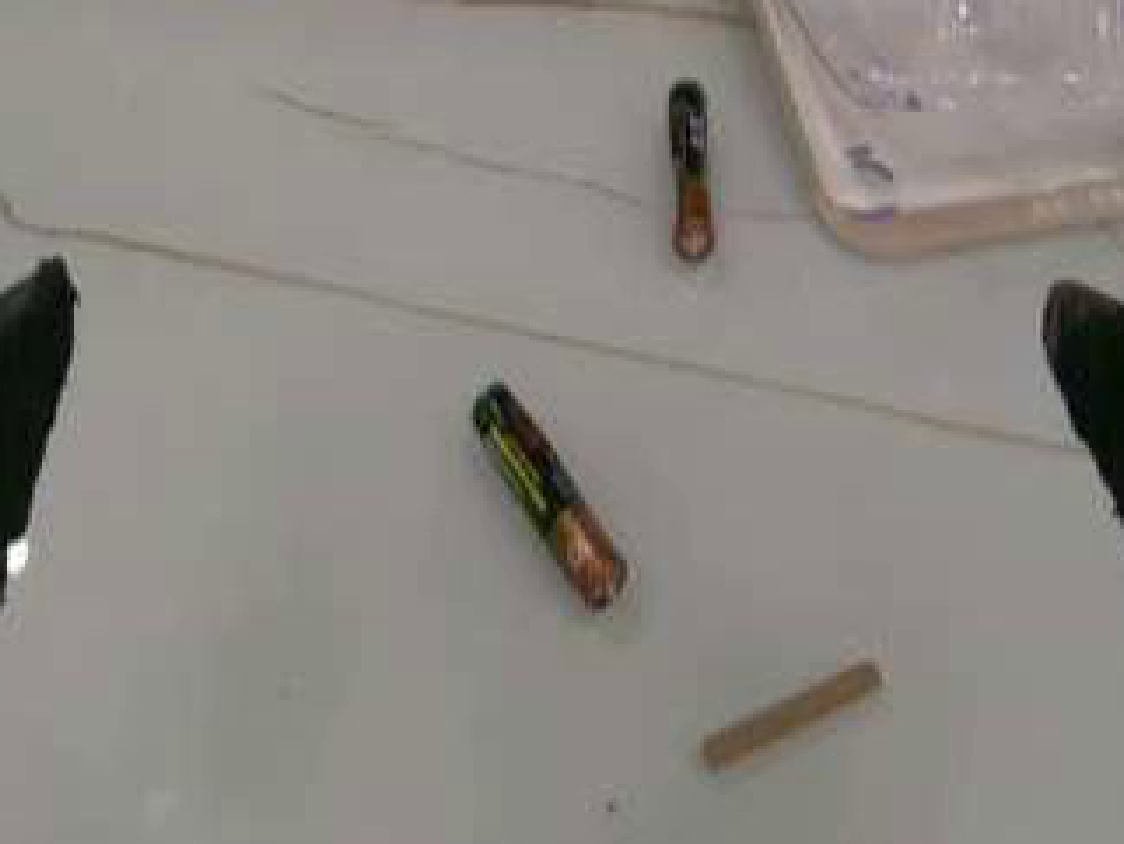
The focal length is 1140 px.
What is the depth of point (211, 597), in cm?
23.0
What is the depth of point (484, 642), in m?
0.220
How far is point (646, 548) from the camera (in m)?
0.228
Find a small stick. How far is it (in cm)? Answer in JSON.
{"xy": [789, 719], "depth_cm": 20.5}
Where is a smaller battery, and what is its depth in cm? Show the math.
Pixel: (684, 173)
Edges: (686, 78), (696, 264)
Apparent span = √((696 - 686)² + (264 - 78)²) = 186 px
Actual span ≈ 4.3 cm
Depth = focal length × actual span / apparent span = 1140 × 4.3 / 186 = 26.4 cm
